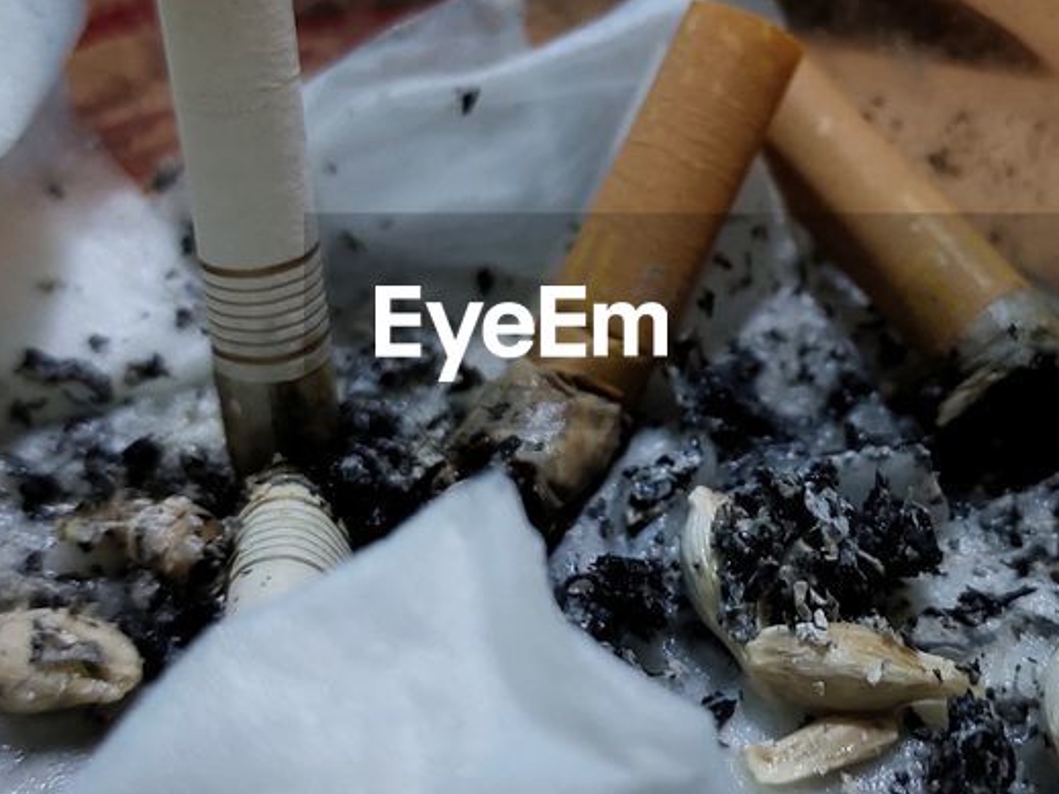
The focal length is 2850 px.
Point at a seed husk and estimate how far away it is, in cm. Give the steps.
Pixel: (845, 668)
Edges: (739, 656), (966, 682)
Apparent size = √((966 - 739)² + (682 - 656)²) = 228 px
Real size ≈ 1.1 cm
Depth = focal length · real size / apparent size = 2850 · 1.1 / 228 = 13.8 cm
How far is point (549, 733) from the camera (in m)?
0.112
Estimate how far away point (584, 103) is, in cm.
16.6
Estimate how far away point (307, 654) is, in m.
0.113
